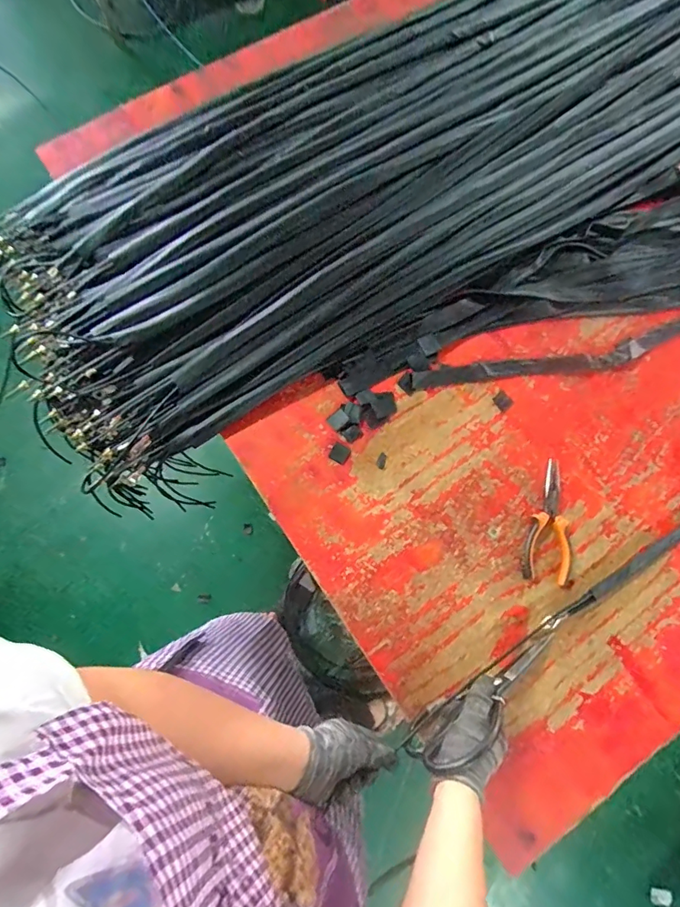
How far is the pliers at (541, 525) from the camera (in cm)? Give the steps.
Edges: (553, 459), (530, 581)
True span across the line of sight ≈ 16.4 cm
Span in the image = √((553 - 530)² + (581 - 459)²) = 124 px
Focal length ≈ 460 px
Distance = focal length × true span / span in the image = 460 × 16.4 / 124 = 60.8 cm
